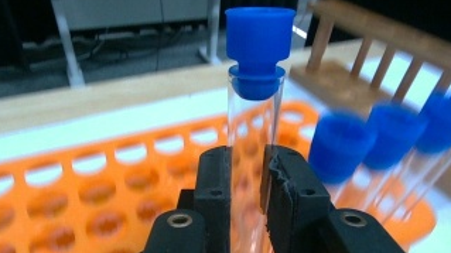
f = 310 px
Should the blue cap @ column 342, row 142 go left or right if it is to be horizontally centred in this photo? -> Left.
Is the blue cap @ column 342, row 142 too wide to fit in a gripper that opens to 0.03 m? (Y/N) -> N.
